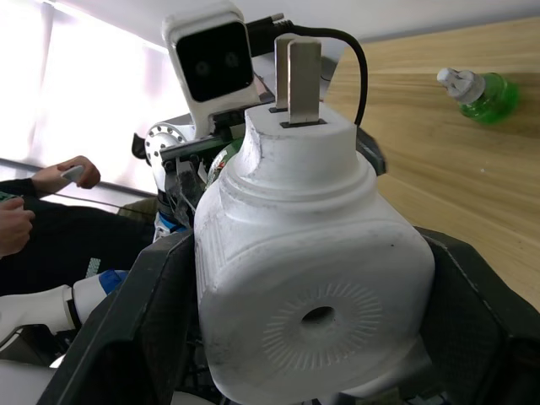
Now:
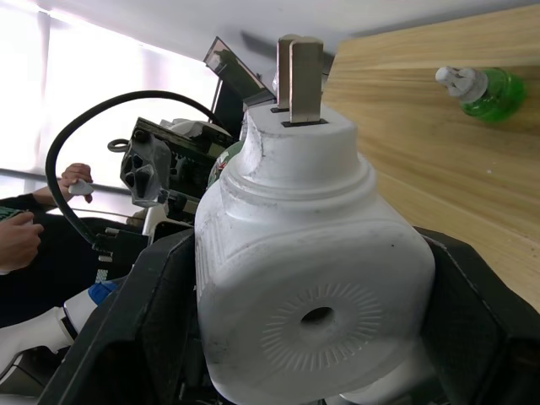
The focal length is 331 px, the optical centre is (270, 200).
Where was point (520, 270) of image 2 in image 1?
[508, 261]
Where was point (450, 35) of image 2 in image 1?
[449, 43]
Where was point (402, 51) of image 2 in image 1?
[403, 57]
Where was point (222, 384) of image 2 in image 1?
on the gripper
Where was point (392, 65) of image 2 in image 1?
[394, 70]
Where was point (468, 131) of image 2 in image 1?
[464, 132]
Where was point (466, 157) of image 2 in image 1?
[461, 157]
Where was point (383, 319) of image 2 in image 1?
on the gripper
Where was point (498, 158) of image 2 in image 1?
[491, 157]
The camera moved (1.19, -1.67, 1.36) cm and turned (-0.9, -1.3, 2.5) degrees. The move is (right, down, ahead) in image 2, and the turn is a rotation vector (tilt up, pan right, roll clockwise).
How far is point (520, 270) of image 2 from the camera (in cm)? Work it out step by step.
Same point in image 1: (508, 261)
Lens distortion: small
With the camera's turn undone = (508, 261) rotated by (0.9, 1.3, -2.5) degrees = (521, 246)
Shift in y = 246 − 270 = -24 px
Pixels from centre = 246 − 200 = 46 px
Depth = (focal length × move down − pixels from centre × move ahead) / shift = (331 × (-1.67) − 46 × 1.36) / (-24) = (-552.77 − 62.56) / (-24) = -615.33 / (-24) = 25.6 cm
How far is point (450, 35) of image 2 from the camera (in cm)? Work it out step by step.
Same point in image 1: (449, 43)
Lens distortion: small
With the camera's turn undone = (449, 43) rotated by (0.9, 1.3, -2.5) degrees = (453, 27)
Shift in y = 27 − 35 = -8 px, too small to triangulate
Depth by eye ≈ 37.9 cm
